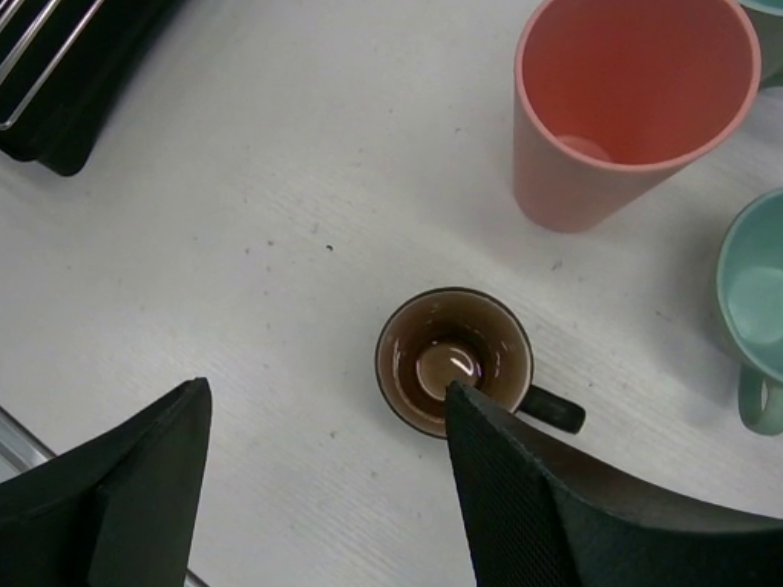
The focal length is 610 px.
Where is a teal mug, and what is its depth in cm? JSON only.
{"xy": [762, 272], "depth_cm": 31.8}
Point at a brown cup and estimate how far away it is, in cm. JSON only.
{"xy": [448, 336], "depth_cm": 33.0}
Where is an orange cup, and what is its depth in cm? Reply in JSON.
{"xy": [639, 57], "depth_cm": 26.2}
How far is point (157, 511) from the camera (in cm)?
10.5
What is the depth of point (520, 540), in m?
0.091
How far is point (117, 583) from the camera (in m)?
0.086
